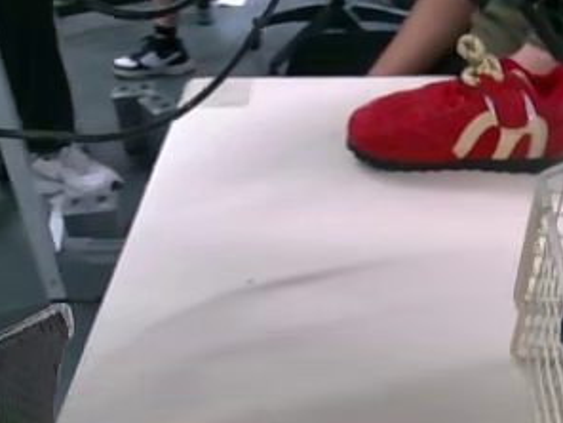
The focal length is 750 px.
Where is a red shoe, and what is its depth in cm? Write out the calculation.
Position in the image: (501, 117)
Opposite edges: (467, 168), (469, 36)
Apparent size = sqrt((469 - 467)^2 + (168 - 36)^2) = 132 px
Actual size ≈ 9.3 cm
Distance = focal length * actual size / apparent size = 750 * 9.3 / 132 = 52.8 cm
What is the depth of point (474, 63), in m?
0.508
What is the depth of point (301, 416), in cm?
35.1
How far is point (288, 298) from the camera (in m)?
0.419
